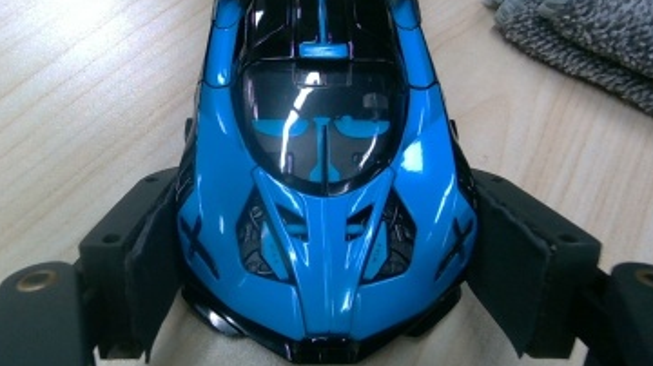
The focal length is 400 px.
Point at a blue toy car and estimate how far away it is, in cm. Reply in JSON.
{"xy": [327, 198], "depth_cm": 7.7}
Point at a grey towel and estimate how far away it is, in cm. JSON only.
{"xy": [581, 19], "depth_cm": 12.6}
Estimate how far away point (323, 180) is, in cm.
7.9
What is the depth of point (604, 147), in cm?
12.3
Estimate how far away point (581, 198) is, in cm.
11.4
